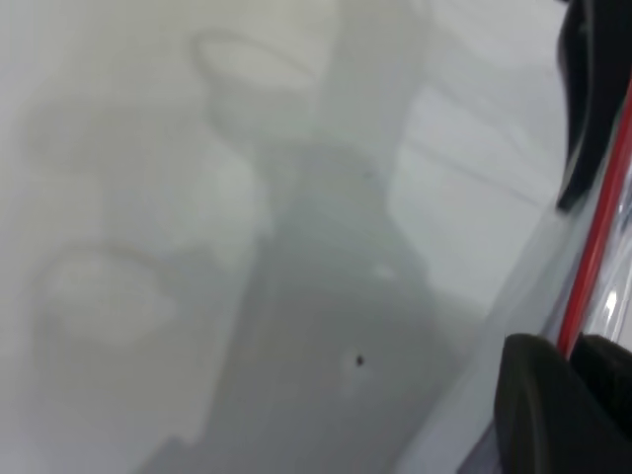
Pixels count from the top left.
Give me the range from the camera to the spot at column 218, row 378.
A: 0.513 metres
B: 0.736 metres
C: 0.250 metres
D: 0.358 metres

C

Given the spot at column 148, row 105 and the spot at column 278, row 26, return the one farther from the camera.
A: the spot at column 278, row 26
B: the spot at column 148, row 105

A

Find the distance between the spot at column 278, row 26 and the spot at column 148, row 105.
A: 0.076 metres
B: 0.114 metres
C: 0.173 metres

B

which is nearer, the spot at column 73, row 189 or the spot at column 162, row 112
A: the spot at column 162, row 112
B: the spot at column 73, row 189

B

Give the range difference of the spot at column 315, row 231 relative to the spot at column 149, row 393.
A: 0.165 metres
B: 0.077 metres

B

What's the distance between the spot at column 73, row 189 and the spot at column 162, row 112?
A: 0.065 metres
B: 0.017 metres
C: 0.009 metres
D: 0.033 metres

A

